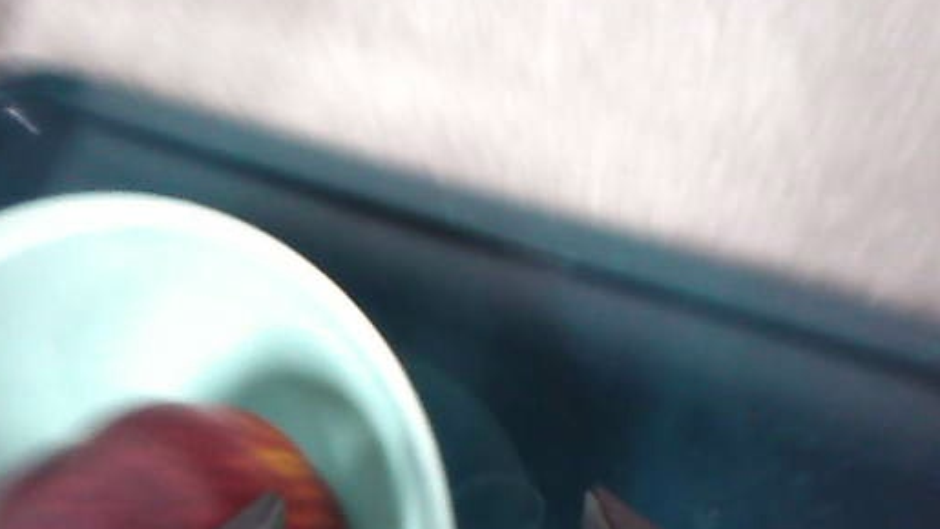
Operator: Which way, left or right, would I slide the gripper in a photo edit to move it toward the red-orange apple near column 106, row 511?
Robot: left
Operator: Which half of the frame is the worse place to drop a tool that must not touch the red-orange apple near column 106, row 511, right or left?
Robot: left
